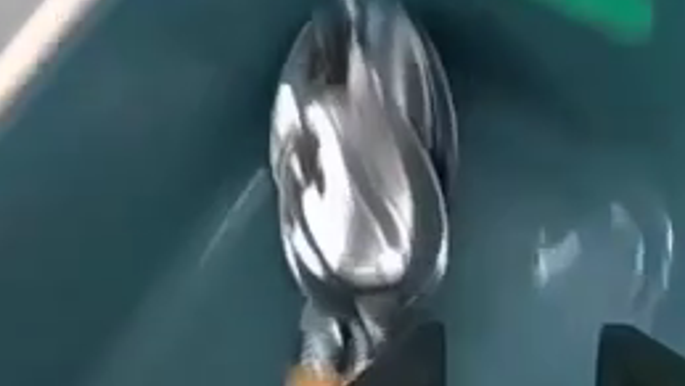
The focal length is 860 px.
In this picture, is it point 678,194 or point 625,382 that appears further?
point 678,194

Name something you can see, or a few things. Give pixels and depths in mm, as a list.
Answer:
- orange-handled spoon (361, 189): 215 mm

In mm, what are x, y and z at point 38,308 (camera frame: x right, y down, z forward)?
(-68, 26, 203)

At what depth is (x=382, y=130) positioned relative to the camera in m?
0.21

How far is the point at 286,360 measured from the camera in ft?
0.72

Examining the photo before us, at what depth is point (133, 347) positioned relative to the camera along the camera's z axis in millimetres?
226

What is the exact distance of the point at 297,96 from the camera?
22.2 centimetres

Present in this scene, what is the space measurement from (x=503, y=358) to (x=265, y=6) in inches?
4.17

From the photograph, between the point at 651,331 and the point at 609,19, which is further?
the point at 651,331

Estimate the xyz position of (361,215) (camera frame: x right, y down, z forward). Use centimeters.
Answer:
(0.5, 0.6, 21.3)

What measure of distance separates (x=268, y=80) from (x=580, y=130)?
8.4 cm

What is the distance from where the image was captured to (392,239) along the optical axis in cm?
21.1

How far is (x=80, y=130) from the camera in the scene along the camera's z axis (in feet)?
0.62

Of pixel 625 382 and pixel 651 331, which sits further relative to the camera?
pixel 651 331

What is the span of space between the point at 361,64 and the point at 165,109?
4.9 centimetres

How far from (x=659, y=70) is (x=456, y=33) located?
0.06m

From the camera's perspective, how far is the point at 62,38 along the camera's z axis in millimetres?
178

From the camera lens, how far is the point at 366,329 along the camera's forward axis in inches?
8.33
